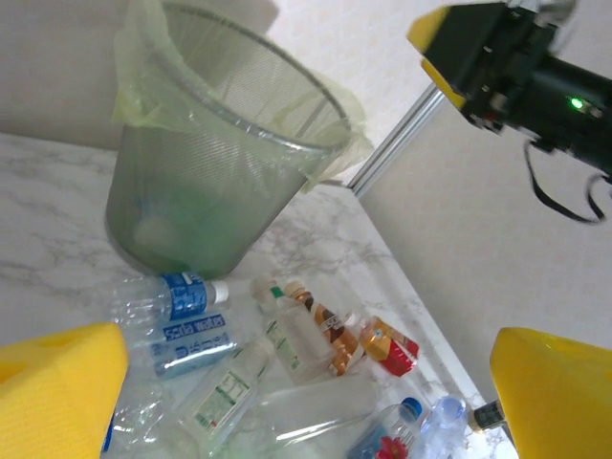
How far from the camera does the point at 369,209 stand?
1.046 metres

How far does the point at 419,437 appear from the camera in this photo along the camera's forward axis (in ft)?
1.730

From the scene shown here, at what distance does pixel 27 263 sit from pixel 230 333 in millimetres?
250

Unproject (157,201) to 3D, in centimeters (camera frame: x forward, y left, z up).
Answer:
(42.6, 16.8, 3.0)

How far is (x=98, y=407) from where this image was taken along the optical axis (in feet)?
0.279

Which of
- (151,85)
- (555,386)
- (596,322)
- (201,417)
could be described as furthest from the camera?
(596,322)

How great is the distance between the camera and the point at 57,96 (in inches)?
21.33

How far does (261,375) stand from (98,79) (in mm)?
482

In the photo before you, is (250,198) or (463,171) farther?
(463,171)

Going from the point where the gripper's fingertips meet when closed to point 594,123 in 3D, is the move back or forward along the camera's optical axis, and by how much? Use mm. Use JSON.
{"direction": "forward", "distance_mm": 163}

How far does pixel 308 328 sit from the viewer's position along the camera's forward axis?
526mm

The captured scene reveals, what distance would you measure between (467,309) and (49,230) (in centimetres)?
79.4

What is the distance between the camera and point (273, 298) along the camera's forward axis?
55.0 cm

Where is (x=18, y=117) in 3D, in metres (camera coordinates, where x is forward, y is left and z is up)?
(0.543, 0.420, 0.162)

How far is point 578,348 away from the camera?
0.078 metres

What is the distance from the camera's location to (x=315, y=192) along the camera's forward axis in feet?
2.947

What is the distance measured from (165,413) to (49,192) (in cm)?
34.5

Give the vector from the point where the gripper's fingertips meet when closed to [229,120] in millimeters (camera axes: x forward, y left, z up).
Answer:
(243, 69, 127)

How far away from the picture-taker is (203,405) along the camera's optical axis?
37.5 cm

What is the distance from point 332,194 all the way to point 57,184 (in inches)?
23.13

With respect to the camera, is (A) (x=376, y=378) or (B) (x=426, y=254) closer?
(A) (x=376, y=378)

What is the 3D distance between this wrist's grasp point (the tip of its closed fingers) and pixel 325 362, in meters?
0.448

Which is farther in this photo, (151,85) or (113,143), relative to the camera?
(113,143)

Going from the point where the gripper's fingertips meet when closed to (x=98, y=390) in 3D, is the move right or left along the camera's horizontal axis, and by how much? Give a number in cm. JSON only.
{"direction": "left", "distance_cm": 4.8}

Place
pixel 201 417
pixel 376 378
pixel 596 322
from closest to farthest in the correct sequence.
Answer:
pixel 201 417
pixel 376 378
pixel 596 322

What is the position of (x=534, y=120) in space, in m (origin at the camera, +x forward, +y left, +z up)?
(0.278, -0.172, 0.081)

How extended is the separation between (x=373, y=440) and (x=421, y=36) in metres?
0.465
